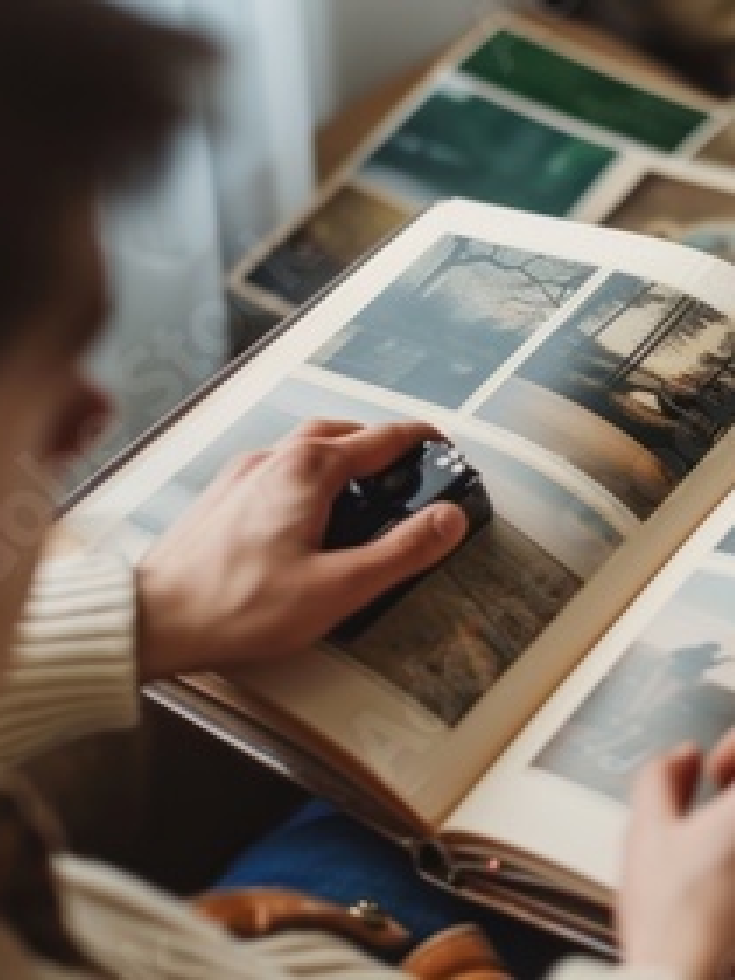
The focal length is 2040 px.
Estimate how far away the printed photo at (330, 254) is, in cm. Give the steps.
Endpoints: (246, 300), (380, 196)
Physical size ≈ 12.1 cm
Size in the image = √((380 - 246)² + (300 - 196)²) = 170 px
Depth = focal length · physical size / size in the image = 2040 · 12.1 / 170 = 145.2 cm
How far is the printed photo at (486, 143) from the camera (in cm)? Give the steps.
Endpoints: (357, 174), (616, 154)
Physical size ≈ 19.6 cm
Size in the image = √((616 - 357)² + (174 - 154)²) = 260 px
Depth = focal length · physical size / size in the image = 2040 · 19.6 / 260 = 153.8 cm
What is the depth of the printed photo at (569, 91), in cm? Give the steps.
Endpoints: (477, 48), (689, 134)
Physical size ≈ 18.1 cm
Size in the image = √((689 - 477)² + (134 - 48)²) = 229 px
Depth = focal length · physical size / size in the image = 2040 · 18.1 / 229 = 161.2 cm
